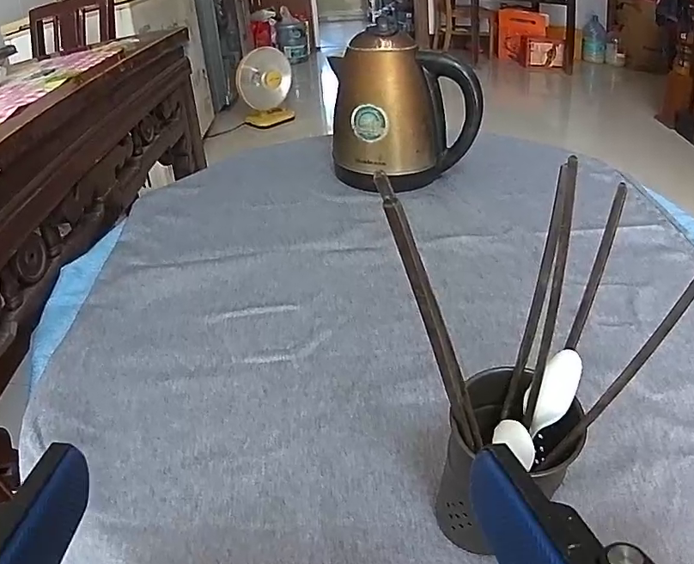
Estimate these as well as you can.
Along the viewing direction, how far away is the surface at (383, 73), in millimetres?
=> 657 millimetres
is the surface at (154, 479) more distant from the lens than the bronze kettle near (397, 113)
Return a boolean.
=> false
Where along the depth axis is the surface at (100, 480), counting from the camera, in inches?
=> 14.0 inches
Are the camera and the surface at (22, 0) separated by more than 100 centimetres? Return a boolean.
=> true
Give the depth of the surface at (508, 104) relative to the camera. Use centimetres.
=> 308.6 centimetres
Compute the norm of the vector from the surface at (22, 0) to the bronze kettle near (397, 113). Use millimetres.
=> 2136 millimetres
